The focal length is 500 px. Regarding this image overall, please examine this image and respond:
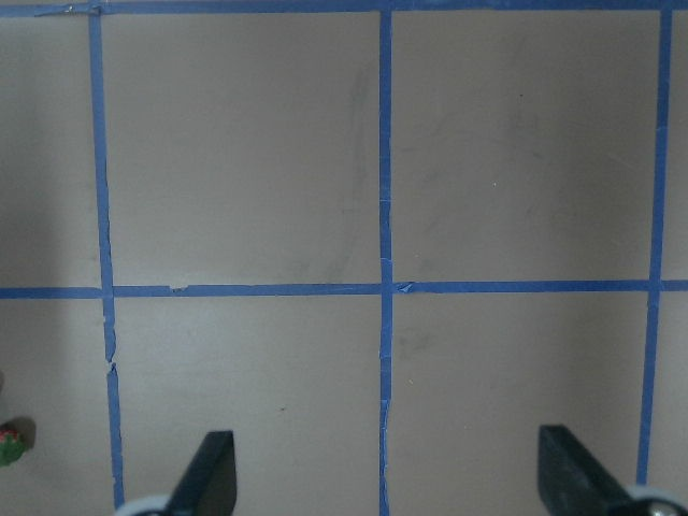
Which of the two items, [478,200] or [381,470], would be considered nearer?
[478,200]

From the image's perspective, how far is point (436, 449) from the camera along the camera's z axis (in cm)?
45.5

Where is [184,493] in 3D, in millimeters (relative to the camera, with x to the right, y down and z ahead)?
(-36, 53, 112)

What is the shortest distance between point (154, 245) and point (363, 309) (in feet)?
0.622

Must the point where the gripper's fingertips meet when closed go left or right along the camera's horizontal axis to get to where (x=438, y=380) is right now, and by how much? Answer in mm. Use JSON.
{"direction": "right", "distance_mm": 71}

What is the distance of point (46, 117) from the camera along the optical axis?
1.368ft

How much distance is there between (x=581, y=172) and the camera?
0.427m

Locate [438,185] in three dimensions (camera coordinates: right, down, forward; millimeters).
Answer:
(79, -64, 427)

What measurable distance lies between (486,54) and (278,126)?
183mm

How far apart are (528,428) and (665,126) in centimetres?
28.9

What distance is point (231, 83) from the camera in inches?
16.37

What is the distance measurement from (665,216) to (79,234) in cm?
50.8

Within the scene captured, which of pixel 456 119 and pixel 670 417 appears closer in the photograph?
pixel 456 119

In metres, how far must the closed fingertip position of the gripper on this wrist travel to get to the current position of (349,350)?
0.284

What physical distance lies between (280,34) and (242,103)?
2.52 inches

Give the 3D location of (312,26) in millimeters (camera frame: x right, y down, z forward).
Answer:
(-27, -193, 411)

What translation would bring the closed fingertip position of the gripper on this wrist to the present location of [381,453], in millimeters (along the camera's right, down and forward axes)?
(20, 119, 295)

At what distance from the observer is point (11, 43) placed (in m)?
0.410

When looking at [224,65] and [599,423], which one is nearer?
[224,65]

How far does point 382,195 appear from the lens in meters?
0.428

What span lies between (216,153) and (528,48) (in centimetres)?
27.5

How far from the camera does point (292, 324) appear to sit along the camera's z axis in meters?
0.440

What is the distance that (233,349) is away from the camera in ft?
1.450

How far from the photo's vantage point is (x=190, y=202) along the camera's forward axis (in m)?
0.427

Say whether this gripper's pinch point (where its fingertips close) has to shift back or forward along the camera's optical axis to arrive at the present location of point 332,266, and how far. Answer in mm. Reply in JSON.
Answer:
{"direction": "forward", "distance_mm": 274}
